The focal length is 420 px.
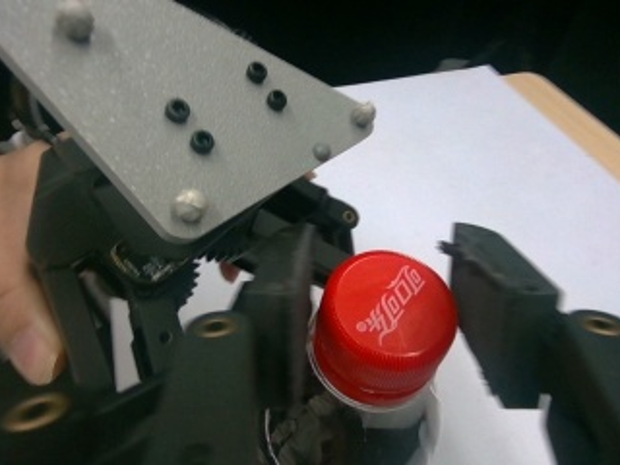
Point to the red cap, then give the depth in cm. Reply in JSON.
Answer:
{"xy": [386, 326], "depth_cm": 8.2}

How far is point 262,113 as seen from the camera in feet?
0.302

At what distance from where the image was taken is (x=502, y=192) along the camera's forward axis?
0.394 metres

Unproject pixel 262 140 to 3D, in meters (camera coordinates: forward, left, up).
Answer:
(0.091, 0.010, 0.020)

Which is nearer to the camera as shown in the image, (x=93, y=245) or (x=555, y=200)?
(x=93, y=245)

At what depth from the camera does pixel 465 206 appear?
1.254 ft

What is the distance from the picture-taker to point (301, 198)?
0.501 ft

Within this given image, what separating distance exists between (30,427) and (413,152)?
0.417 m

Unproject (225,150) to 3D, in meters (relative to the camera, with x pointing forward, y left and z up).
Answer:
(0.087, 0.017, 0.017)

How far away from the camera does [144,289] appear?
0.119m

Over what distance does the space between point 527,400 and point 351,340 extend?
3.5cm

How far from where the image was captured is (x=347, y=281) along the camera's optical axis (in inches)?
3.48

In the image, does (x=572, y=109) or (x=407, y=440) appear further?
(x=572, y=109)

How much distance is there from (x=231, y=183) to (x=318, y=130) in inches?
0.96

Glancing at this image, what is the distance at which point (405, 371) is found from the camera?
0.077 m

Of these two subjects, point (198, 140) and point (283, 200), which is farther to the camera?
point (283, 200)

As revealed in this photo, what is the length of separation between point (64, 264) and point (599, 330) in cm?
12.0

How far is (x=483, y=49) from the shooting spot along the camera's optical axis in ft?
4.549
